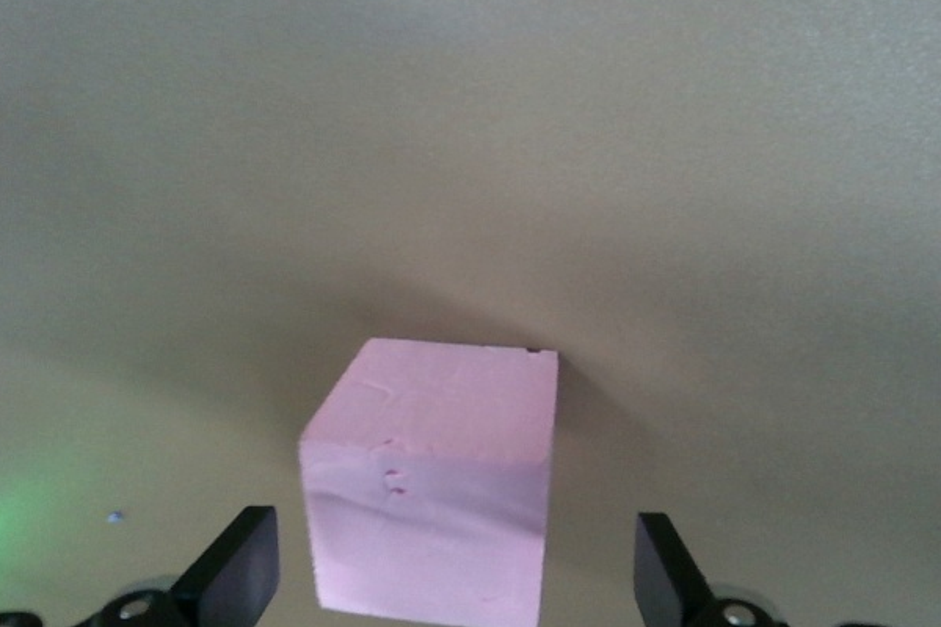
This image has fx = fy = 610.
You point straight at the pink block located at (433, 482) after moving 5 millimetres left and 23 millimetres up.
